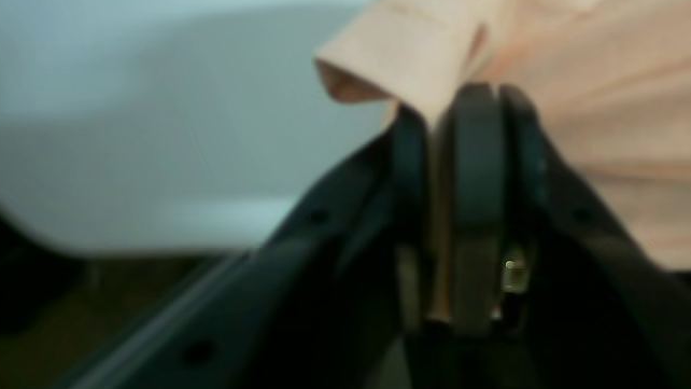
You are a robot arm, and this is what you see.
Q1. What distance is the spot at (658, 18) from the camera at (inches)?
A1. Roughly 5.7 in from the viewpoint.

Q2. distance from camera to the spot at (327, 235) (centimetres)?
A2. About 8.5 cm from the camera.

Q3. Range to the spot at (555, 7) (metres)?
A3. Around 0.153 m.

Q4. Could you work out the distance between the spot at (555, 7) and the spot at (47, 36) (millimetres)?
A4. Looks like 203 mm.

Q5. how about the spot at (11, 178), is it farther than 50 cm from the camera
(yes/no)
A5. No

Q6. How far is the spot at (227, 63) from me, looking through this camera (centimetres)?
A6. The depth is 21.9 cm.

